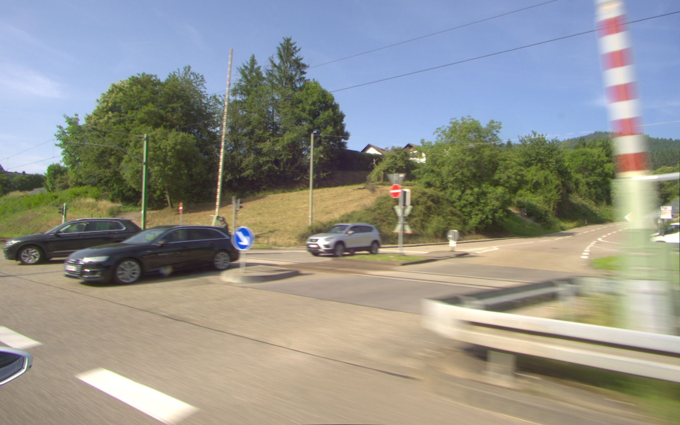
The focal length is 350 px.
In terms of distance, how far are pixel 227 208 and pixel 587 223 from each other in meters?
75.9

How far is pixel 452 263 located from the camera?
14691mm

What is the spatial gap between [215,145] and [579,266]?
4184cm

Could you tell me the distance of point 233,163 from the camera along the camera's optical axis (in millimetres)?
47629

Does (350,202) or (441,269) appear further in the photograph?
(350,202)

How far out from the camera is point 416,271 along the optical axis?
11385 millimetres

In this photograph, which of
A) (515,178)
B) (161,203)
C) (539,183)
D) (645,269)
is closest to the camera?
(645,269)

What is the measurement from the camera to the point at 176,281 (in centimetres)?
893

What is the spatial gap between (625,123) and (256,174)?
145 feet

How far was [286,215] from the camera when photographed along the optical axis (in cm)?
3281

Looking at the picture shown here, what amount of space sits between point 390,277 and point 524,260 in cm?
1087

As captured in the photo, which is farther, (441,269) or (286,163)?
(286,163)

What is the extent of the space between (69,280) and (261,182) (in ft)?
127

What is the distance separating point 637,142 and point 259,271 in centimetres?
820

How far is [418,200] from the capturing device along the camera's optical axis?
36728mm

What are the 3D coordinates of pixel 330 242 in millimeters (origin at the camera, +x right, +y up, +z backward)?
(-444, -1036, -15886)

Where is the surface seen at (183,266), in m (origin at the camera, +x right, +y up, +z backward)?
(-4.42, -1.29, -9.83)

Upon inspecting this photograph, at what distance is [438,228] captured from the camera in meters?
35.0

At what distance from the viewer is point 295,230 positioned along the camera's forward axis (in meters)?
29.2

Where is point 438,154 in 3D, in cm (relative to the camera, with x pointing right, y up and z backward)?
(1206, 757, -4280)

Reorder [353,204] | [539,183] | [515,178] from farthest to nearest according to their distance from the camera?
[539,183], [515,178], [353,204]

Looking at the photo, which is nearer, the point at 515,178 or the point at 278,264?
the point at 278,264

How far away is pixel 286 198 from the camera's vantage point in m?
38.8
